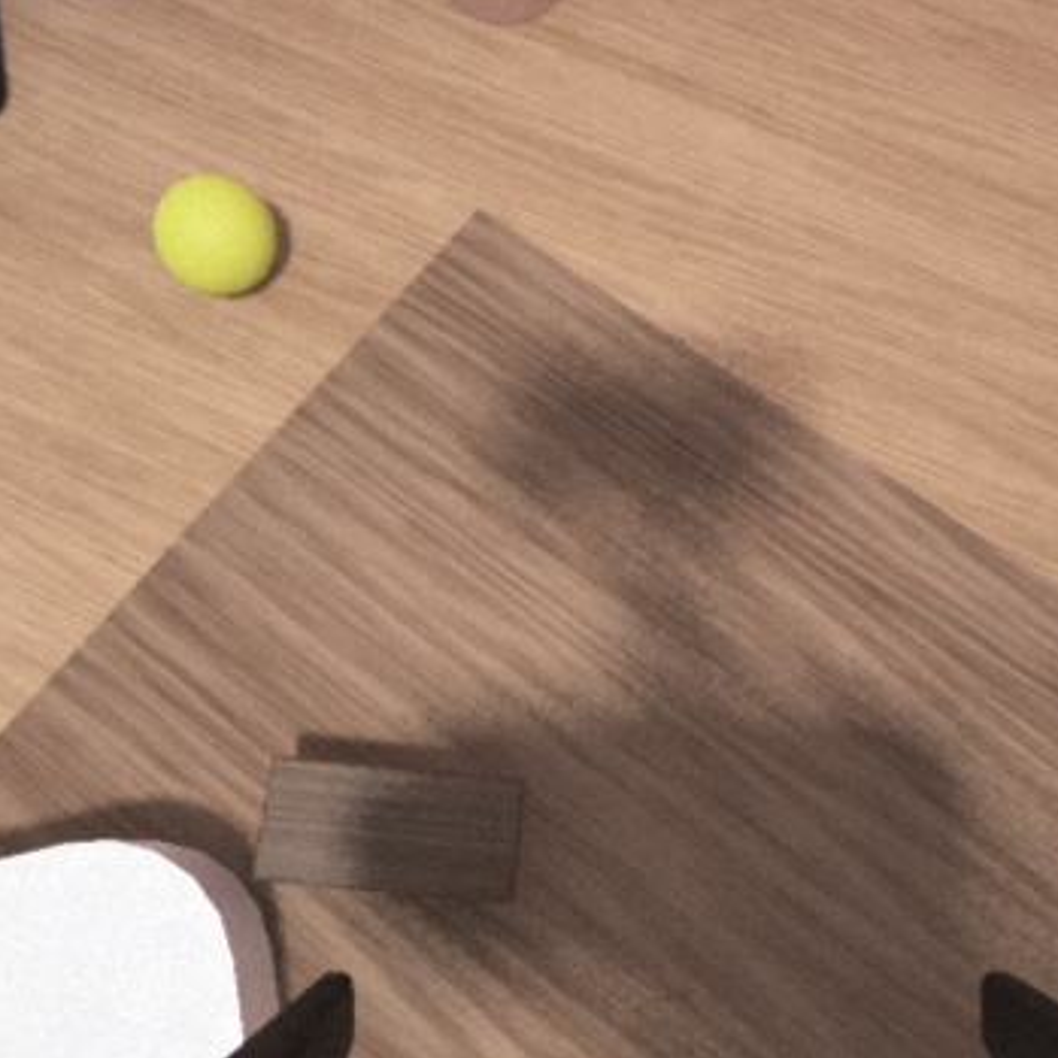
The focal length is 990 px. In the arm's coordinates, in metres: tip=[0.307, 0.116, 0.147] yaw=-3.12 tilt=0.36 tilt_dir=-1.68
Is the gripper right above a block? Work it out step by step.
Block: at (389, 829)
Where the gripper would land: (624, 954)
Gap right in the picture: about -0.051 m
Gap up in the picture: about 0.027 m
Picture right, in the arm's axes = (cos(yaw), sin(yaw)) = (cos(-3.12), sin(-3.12)) = (-1.000, -0.022)
Picture up, in the arm's axes = (-sin(yaw), cos(yaw)) = (0.022, -1.000)
Move = gap right * picture right + gap up * picture up = -0.051 * (-1.000, -0.022) + 0.027 * (0.022, -1.000) = (0.052, -0.026) m
Target = tip + move = (0.307, 0.116) + (0.052, -0.026) = (0.359, 0.090) m
Length of the move = sqrt(0.052^2 + (-0.026)^2) = 0.058 m
Lined up (within 0.02 m)? 0.058 >= 0.02, so no
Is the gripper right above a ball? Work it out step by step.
Ball: at (213, 234)
Where the gripper would land: (624, 954)
Gap right in the picture: about -0.103 m
Gap up in the picture: about 0.170 m
Picture right, in the arm's axes = (cos(yaw), sin(yaw)) = (cos(-3.12), sin(-3.12)) = (-1.000, -0.022)
Picture up, in the arm's axes = (-sin(yaw), cos(yaw)) = (0.022, -1.000)
Move = gap right * picture right + gap up * picture up = -0.103 * (-1.000, -0.022) + 0.170 * (0.022, -1.000) = (0.107, -0.168) m
Target = tip + move = (0.307, 0.116) + (0.107, -0.168) = (0.414, -0.052) m
Length of the move = sqrt(0.107^2 + (-0.168)^2) = 0.199 m
Lined up (within 0.02 m)? 0.199 >= 0.02, so no
